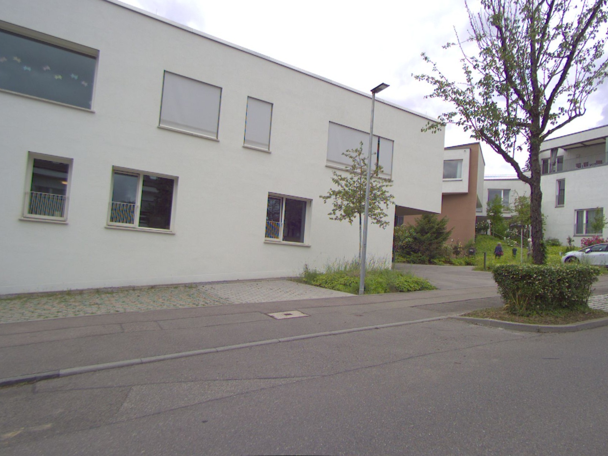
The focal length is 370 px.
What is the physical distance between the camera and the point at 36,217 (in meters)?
10.5

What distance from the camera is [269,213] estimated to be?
1810cm

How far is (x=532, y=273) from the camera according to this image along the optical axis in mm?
7208

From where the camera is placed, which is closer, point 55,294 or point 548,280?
point 548,280

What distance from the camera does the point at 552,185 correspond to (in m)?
36.9

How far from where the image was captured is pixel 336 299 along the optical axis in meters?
9.25

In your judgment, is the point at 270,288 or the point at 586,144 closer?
the point at 270,288

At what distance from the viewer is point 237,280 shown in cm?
1287

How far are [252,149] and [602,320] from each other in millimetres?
11303

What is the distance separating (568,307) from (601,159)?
37.7 meters

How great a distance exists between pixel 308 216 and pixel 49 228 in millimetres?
9086

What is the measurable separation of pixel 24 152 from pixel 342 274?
10.1m

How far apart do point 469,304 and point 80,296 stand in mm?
9529

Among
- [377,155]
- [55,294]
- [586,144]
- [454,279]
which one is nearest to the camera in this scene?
[55,294]

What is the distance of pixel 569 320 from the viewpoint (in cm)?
693

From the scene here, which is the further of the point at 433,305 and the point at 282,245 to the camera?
the point at 282,245

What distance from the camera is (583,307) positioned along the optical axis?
8283 mm

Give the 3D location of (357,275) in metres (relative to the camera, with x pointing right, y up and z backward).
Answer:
(1.63, -1.42, -11.60)

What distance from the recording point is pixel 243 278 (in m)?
13.2

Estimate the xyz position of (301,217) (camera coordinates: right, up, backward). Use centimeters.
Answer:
(-10, 43, -1603)

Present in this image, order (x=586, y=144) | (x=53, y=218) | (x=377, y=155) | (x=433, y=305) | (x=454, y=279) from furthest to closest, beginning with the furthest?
(x=586, y=144)
(x=377, y=155)
(x=454, y=279)
(x=53, y=218)
(x=433, y=305)

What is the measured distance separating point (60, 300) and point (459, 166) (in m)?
30.1

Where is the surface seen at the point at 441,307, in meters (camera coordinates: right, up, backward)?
(3.10, -1.73, -8.55)
